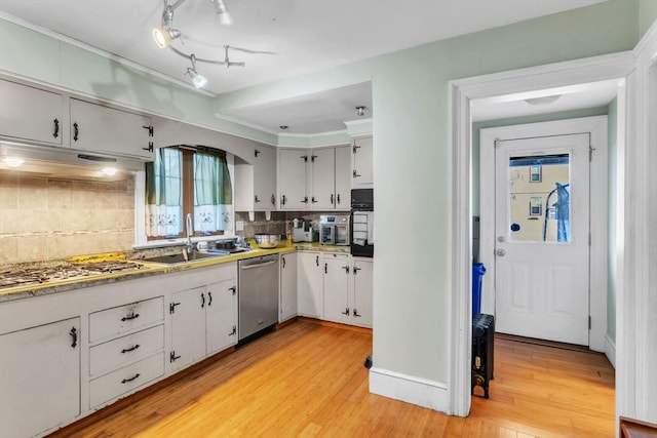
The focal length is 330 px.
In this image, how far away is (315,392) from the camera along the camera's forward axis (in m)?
2.54

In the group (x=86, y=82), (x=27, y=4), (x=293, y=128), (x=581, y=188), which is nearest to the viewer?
(x=27, y=4)

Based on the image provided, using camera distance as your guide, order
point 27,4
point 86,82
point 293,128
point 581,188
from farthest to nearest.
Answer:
1. point 293,128
2. point 581,188
3. point 86,82
4. point 27,4

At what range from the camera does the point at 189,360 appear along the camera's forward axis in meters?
2.77

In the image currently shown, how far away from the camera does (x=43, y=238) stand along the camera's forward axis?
93.8 inches

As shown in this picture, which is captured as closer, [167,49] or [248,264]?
[167,49]

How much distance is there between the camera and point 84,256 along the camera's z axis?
260 cm

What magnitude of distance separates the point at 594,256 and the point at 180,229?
4124 mm

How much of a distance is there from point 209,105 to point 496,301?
12.0 feet

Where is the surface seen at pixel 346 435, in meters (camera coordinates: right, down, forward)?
(0.11, 1.32, 2.04)

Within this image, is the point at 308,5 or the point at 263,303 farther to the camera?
the point at 263,303

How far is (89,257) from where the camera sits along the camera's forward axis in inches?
103

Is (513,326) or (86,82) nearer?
(86,82)

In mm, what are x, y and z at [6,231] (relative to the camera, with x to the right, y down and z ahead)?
(-2136, 82, 2219)

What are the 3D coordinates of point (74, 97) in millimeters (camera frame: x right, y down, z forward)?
(-1725, -822, 2270)

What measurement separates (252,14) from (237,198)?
8.03ft

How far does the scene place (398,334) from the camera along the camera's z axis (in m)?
2.43

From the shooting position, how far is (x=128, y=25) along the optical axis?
2072 mm

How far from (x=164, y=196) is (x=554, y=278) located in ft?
13.1

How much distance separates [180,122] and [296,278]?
2159 mm

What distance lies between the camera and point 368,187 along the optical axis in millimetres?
3773

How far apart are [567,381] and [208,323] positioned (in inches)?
118

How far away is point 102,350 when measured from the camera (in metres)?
2.19
